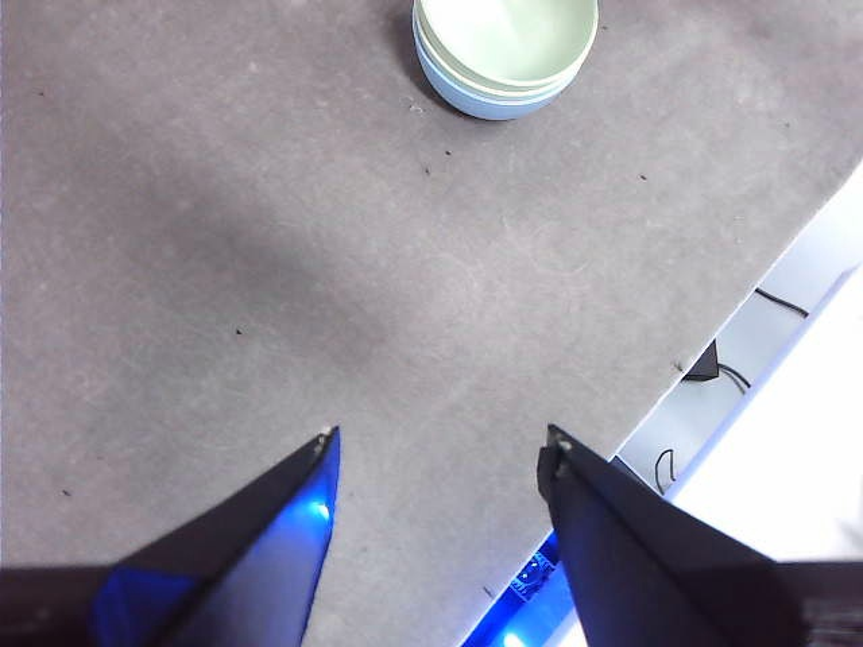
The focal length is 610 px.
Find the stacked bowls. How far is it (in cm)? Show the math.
Pixel: (506, 53)
Endpoints: (418, 60), (584, 60)
Apparent span = 584 - 418 = 166 px
Actual span ~ 12.7 cm
Depth = focal length * actual span / apparent span = 610 * 12.7 / 166 = 46.7 cm
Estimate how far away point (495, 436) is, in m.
0.443
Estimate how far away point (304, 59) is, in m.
0.506
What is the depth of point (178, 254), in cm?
44.6
